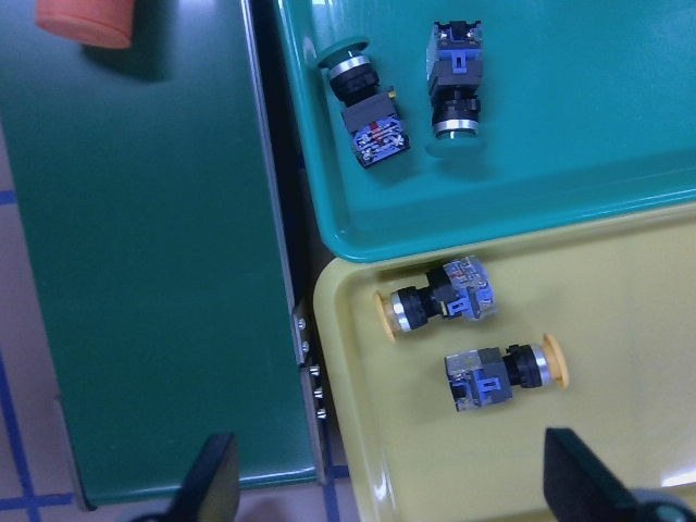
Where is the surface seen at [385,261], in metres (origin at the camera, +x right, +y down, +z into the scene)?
(0.024, 0.000, 0.338)

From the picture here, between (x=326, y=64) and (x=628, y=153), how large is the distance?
21.4cm

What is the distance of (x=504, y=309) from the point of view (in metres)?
0.370

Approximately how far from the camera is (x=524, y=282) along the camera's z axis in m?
0.366

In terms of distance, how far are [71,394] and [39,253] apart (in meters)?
0.089

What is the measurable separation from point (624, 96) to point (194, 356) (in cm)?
33.1

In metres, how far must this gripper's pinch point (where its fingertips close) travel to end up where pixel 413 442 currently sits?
0.241

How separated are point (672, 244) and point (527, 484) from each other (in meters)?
0.208

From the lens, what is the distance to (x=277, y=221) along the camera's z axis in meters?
0.297

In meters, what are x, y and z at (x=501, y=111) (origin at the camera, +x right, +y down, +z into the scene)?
(0.104, -0.103, 0.347)

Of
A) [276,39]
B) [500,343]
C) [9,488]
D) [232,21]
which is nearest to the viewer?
[232,21]

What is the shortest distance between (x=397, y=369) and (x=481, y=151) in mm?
168

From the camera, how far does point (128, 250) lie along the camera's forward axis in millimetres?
300

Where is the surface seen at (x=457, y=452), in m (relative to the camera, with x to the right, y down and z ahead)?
(0.081, 0.146, 0.385)

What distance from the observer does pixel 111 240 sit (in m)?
0.299

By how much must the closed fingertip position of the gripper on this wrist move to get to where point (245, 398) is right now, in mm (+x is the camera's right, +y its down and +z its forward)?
(-76, 27, 152)

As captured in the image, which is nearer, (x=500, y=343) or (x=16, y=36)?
(x=16, y=36)

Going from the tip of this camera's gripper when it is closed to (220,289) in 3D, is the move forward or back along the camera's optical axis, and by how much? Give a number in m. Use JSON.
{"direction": "forward", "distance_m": 0.142}

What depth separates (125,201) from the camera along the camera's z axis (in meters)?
0.296

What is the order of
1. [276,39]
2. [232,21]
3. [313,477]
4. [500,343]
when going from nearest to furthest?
[232,21] < [313,477] < [276,39] < [500,343]

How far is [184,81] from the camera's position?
0.286 metres

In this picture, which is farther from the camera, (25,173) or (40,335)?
(40,335)

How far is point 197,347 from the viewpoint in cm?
30.8

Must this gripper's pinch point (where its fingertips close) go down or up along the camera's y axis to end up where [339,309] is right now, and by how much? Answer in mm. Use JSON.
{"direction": "up", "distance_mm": 24}

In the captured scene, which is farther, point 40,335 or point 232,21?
point 40,335

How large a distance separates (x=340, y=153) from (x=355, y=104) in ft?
0.134

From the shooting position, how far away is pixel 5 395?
0.388 metres
